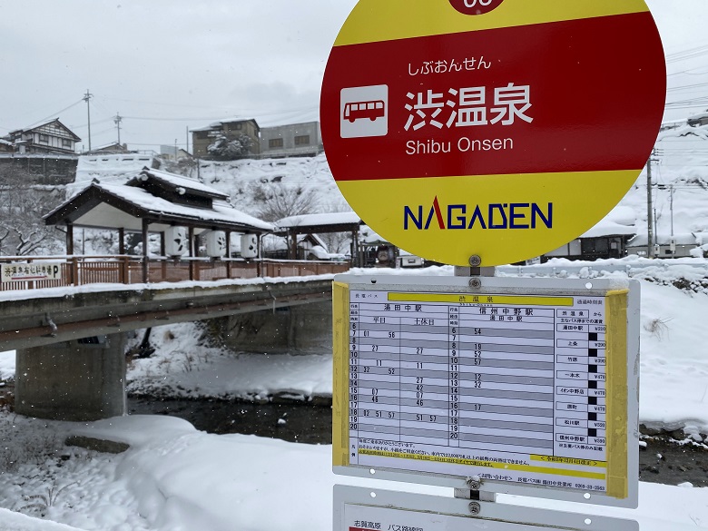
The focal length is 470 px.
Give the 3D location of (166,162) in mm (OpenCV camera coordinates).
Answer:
(-27647, -15263, 69500)

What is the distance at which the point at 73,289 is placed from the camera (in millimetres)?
12070

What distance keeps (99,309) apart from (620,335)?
47.7 ft

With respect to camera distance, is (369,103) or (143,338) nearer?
(369,103)

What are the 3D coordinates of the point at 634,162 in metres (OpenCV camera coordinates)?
(0.98, -0.36, 1.64)

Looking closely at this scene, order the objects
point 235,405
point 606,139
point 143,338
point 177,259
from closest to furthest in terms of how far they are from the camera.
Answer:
point 606,139
point 177,259
point 235,405
point 143,338

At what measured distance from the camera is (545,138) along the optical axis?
5.63ft

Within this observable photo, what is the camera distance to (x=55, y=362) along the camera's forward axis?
17.8 meters

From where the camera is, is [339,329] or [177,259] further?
[177,259]

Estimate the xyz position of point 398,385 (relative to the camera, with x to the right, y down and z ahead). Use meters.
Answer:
(0.18, 0.49, 1.93)

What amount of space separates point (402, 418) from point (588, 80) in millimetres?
1450

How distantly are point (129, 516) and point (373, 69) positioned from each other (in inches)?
396

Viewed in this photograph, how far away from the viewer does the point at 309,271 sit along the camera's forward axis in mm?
25703

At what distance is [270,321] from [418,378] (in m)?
28.2

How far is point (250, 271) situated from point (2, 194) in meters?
26.9

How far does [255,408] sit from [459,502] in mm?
20493

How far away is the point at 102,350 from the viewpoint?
17.8m

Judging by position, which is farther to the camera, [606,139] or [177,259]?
[177,259]

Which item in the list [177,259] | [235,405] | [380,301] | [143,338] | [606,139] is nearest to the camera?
[606,139]

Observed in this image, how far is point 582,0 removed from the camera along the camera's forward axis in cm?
170

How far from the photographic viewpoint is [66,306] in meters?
12.0

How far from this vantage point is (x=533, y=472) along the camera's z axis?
69.4 inches

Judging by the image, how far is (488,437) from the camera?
5.96ft
